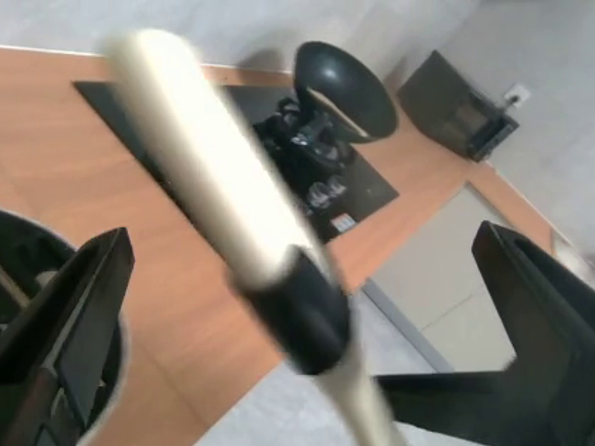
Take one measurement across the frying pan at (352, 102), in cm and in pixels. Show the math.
Real size ≈ 25.1 cm
Endpoints: (296, 55), (390, 134)
Size in pixels = sqrt((390 - 296)^2 + (134 - 55)^2) = 123 px
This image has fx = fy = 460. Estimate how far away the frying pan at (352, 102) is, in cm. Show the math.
Depth = focal length * real size / size in pixels = 460 * 25.1 / 123 = 93.9 cm
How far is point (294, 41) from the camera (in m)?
1.129
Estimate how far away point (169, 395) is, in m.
0.447
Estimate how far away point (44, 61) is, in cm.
66.0
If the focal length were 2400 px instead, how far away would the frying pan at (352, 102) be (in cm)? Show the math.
Depth = focal length * real size / size in pixels = 2400 * 25.1 / 123 = 489.8 cm
